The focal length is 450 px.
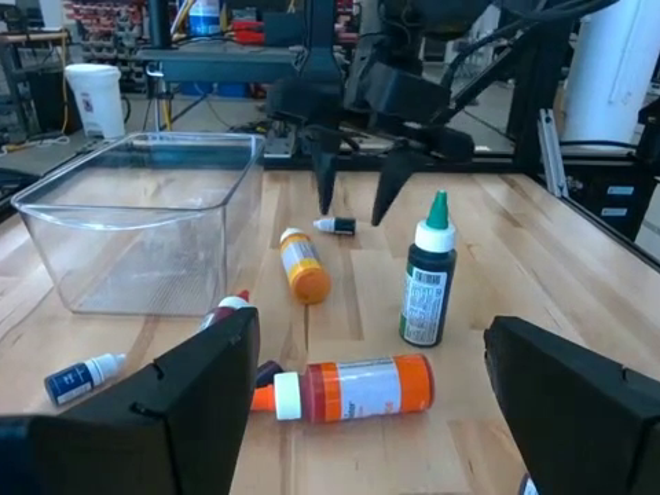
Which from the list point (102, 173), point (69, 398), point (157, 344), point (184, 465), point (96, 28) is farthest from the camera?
point (96, 28)

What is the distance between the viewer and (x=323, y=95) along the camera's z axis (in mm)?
368

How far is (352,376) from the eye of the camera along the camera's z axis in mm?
277

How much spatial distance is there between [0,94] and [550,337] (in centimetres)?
389.8

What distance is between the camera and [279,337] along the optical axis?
1.162 feet

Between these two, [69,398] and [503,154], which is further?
[503,154]

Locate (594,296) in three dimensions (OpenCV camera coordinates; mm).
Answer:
(255, 47, 422)

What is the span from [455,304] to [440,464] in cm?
17.0

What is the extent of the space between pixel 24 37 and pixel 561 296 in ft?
11.97

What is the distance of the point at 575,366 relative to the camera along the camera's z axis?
2.96 inches

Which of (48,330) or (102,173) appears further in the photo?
(102,173)

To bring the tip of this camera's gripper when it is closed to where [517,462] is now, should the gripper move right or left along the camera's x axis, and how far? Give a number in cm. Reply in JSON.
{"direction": "right", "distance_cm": 10.2}

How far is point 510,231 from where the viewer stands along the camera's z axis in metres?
0.55

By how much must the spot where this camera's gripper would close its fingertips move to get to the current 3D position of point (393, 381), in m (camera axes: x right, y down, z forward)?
(0.028, 0.064, 0.168)

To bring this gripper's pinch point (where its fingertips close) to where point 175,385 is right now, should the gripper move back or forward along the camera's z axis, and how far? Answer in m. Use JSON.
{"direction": "back", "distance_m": 0.043}

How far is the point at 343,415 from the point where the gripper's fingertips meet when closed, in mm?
188

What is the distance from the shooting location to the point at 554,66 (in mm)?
719

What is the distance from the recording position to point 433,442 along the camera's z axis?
0.908 ft

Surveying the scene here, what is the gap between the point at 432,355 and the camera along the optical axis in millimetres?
348

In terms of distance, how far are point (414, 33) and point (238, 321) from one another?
295 millimetres

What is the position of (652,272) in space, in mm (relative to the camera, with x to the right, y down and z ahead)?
(343, 27, 464)

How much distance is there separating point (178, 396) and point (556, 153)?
29.99 inches

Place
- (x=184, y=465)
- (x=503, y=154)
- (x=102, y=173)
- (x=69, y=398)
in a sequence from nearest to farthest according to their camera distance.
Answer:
1. (x=184, y=465)
2. (x=69, y=398)
3. (x=102, y=173)
4. (x=503, y=154)

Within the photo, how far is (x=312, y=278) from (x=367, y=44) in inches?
7.80

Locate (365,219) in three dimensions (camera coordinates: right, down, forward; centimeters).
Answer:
(4.6, -3.6, 57.8)

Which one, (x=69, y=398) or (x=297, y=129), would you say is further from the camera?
(x=297, y=129)

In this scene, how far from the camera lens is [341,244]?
0.51 metres
